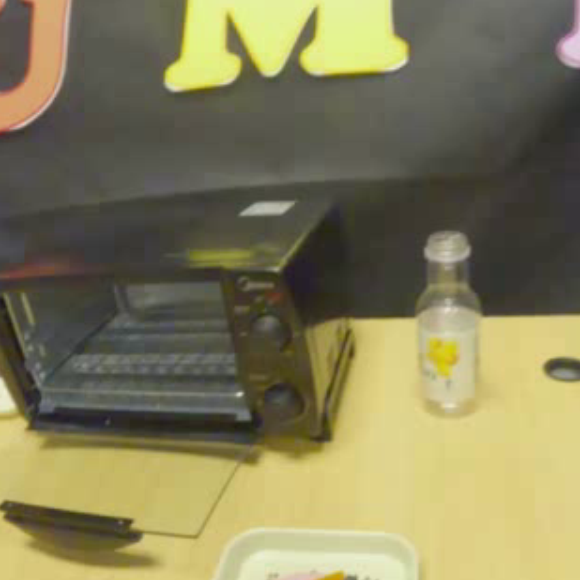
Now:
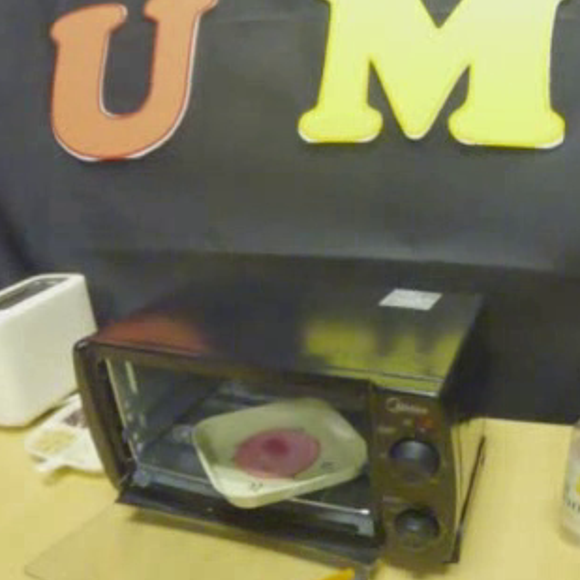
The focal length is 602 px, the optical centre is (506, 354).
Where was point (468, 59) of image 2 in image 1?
[316, 0]
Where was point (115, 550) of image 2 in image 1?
[29, 470]
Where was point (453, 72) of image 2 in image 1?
[302, 13]
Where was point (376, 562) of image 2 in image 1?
[255, 445]
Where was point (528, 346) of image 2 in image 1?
[388, 249]
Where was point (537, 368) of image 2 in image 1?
[396, 267]
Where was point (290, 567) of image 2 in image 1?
[183, 462]
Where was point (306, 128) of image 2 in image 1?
[172, 79]
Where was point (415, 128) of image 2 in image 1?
[270, 67]
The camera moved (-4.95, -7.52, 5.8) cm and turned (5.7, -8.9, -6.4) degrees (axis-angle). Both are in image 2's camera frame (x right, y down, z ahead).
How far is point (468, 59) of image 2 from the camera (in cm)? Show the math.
Same point in image 1: (316, 0)
Lens distortion: too large to triangulate
Depth ≈ 70.0 cm
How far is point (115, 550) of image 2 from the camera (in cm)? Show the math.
Same point in image 1: (29, 470)
Lens distortion: too large to triangulate
Depth ≈ 44.9 cm
